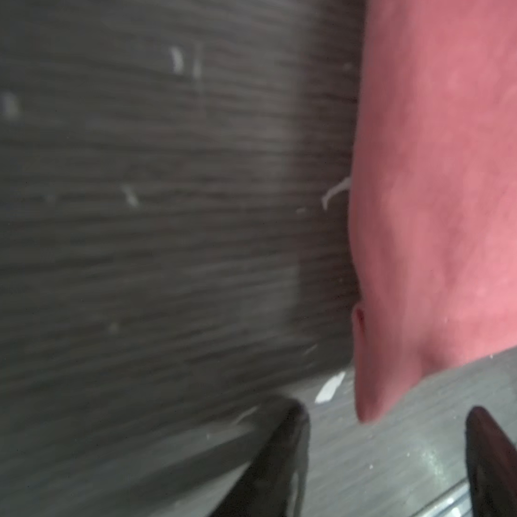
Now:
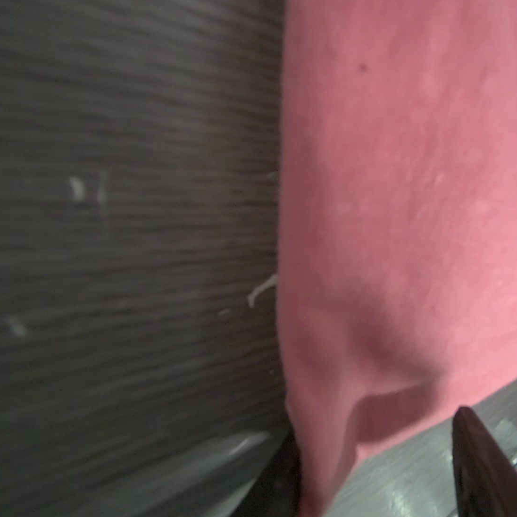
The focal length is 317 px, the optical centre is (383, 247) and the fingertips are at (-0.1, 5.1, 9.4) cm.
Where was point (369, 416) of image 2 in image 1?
[432, 332]
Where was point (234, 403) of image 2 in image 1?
[307, 306]
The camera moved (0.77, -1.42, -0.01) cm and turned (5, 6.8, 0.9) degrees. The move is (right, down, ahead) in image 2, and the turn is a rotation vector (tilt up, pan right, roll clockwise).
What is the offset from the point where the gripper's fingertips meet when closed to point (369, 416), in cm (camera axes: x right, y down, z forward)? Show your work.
Same point in image 1: (432, 332)
Lens distortion: small, but non-square pixels can throw off triangulation
Depth ≈ 9.8 cm
Right of the camera ≈ -0.4 cm
Down from the camera ≈ 4.9 cm
Offset = (right, down, depth) - fingertips = (-0.4, 4.9, 9.8) - (-0.1, 5.1, 9.4) = (-0.3, -0.2, 0.4) cm
Between the fingers? yes
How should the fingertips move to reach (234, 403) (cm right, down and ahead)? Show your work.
Same point in image 1: (307, 306)
Lens distortion: small
Corrected for the turn = (307, 306) rotated by (-5, -6.8, -0.9) degrees = (265, 340)
Parallax in y = 340 - 403 = -63 px
Pixels from centre = 340 - 247 = 93 px
Depth = (focal length * move down - pixels from centre * move ahead) / parallax = (317 * (-1.42) - 93 * (-0.01)) / (-63) = (-450.14 - (-0.93)) / (-63) = -449.21 / (-63) = 7.1 cm
Right of the camera ≈ -3.4 cm
Down from the camera ≈ 3.3 cm
Offset = (right, down, depth) - fingertips = (-3.4, 3.3, 7.1) - (-0.1, 5.1, 9.4) = (-3.3, -1.8, -2.3) cm
Between the fingers? no
